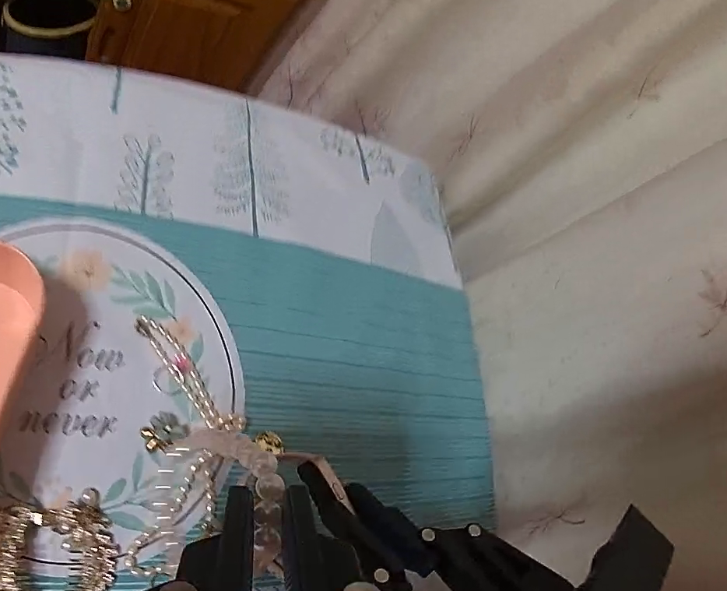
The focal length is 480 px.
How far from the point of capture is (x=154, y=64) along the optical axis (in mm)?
834

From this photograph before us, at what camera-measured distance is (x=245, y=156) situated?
35.4 cm

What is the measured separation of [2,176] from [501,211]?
45.1 cm

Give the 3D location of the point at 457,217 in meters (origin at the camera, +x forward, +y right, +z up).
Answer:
(0.531, 0.107, 0.089)

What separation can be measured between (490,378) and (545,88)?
0.291 metres

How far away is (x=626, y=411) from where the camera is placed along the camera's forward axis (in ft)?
1.047

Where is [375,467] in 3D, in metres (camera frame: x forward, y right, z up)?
(0.316, 0.011, -0.117)

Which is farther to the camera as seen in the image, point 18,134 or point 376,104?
point 376,104

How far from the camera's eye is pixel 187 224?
29.9 centimetres

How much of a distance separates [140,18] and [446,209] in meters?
0.676

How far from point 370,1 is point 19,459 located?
0.696 meters

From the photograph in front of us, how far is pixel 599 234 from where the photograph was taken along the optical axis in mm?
348

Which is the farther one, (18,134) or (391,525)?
(18,134)

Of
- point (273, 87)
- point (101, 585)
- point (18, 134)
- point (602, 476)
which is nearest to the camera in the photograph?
point (101, 585)

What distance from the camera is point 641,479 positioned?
303 mm

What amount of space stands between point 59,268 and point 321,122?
27.8 cm

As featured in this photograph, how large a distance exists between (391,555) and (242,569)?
141 millimetres

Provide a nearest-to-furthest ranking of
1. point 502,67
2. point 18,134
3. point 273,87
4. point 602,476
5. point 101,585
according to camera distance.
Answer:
1. point 101,585
2. point 18,134
3. point 602,476
4. point 502,67
5. point 273,87

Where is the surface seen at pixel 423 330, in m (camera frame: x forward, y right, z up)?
(0.398, 0.050, -0.028)

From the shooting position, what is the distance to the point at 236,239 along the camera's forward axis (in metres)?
0.318

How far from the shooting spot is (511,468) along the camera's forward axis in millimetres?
402

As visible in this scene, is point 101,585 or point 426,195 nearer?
point 101,585

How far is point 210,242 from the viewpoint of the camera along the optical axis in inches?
11.98
